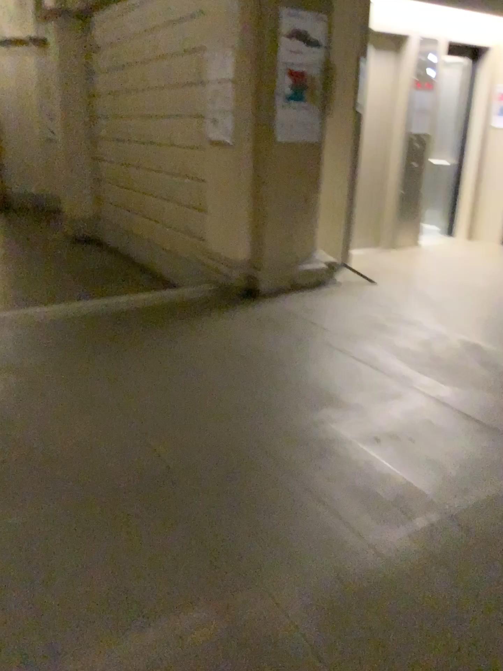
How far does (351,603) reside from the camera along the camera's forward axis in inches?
64.2

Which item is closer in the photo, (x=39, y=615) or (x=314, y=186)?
(x=39, y=615)

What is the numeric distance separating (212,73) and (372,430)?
3.24 m

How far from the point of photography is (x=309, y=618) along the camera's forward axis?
1.57 metres

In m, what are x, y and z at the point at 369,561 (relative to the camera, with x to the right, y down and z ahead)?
(0.38, 0.74, 1.80)

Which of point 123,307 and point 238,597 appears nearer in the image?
point 238,597

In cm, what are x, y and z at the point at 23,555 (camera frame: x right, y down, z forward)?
(-72, 72, 179)

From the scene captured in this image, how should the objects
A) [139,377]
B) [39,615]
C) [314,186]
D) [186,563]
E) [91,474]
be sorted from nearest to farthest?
[39,615] < [186,563] < [91,474] < [139,377] < [314,186]

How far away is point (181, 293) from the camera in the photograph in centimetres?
458

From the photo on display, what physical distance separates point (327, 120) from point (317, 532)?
12.5 ft

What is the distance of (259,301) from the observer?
4469 millimetres

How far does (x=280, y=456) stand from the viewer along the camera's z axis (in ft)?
7.74

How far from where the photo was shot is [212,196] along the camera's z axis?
15.6 feet

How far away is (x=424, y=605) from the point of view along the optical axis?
1.63 m

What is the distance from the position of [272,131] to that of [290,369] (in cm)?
207

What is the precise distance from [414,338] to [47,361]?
91.4 inches

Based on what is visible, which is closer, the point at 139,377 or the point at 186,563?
the point at 186,563

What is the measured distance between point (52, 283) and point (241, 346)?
6.86ft

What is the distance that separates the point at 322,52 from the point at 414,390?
2.89 m

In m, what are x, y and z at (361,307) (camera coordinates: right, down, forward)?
(0.87, -0.17, 4.40)

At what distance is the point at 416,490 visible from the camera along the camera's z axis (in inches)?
84.6

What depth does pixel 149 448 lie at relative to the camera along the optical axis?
7.83 feet

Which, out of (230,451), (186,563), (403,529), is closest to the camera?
(186,563)
